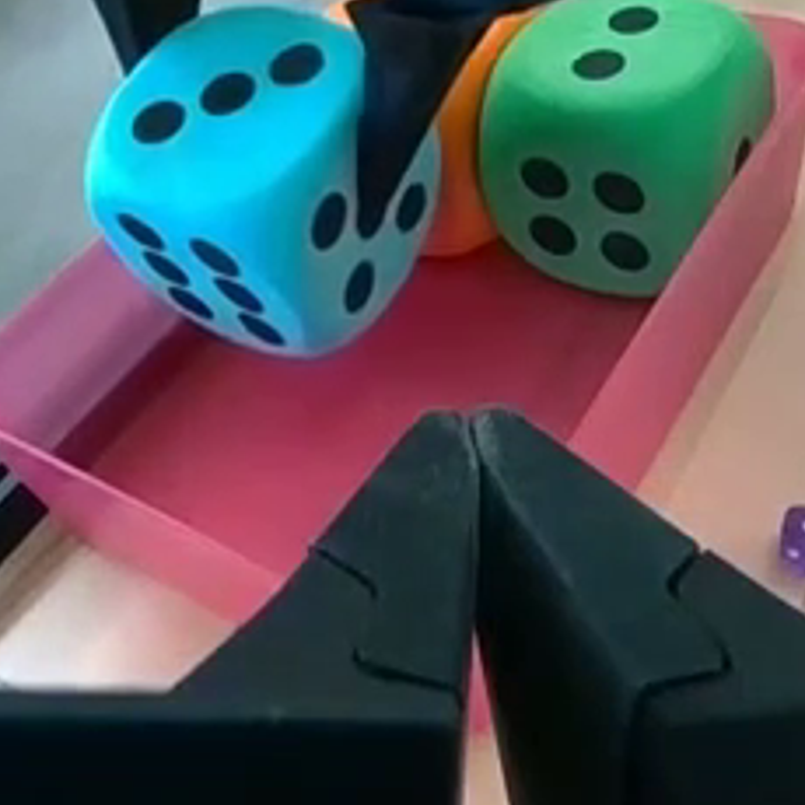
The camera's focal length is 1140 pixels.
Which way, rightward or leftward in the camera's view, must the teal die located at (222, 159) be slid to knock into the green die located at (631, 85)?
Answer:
rightward
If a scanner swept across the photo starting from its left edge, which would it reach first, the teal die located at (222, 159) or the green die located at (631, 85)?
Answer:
the teal die
